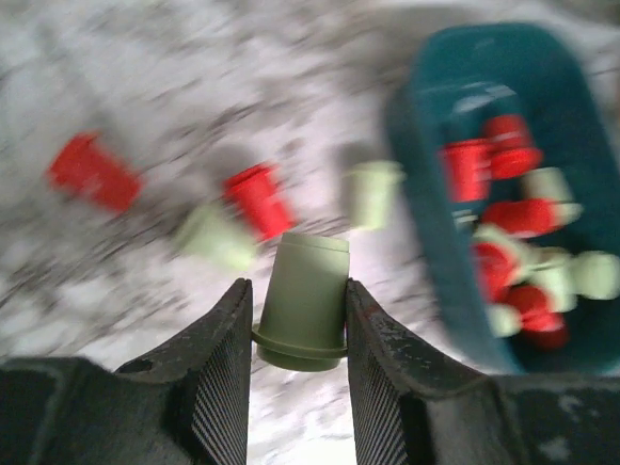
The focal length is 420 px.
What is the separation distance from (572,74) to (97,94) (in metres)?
0.339

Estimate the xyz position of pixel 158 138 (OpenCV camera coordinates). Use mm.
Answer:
(-96, -60, 263)

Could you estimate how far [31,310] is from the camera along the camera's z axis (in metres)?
0.224

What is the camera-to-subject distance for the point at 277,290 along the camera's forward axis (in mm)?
138

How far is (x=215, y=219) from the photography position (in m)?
0.235

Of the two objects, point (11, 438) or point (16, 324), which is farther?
point (16, 324)

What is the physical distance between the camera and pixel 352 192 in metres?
0.285

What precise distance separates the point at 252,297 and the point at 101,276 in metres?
0.154

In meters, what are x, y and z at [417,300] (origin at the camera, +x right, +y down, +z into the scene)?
(0.078, 0.049, 0.304)

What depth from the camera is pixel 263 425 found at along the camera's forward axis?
0.832 feet

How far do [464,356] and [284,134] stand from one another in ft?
0.682

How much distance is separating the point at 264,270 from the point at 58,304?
11.9cm

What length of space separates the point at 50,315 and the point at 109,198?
7.2 cm

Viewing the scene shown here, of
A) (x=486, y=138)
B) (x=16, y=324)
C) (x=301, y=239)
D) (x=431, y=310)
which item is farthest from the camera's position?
(x=486, y=138)

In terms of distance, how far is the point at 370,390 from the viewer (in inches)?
3.13

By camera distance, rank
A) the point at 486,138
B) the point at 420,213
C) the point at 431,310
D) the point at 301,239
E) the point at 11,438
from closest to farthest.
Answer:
1. the point at 11,438
2. the point at 301,239
3. the point at 420,213
4. the point at 431,310
5. the point at 486,138

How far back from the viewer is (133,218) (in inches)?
9.85

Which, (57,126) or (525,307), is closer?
(57,126)

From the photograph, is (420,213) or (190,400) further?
(420,213)

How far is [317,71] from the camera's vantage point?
31.1cm

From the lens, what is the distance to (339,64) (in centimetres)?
31.8

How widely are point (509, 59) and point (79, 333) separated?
0.361 meters

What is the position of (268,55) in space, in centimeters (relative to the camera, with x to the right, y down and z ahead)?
(-3.0, -12.6, 29.9)
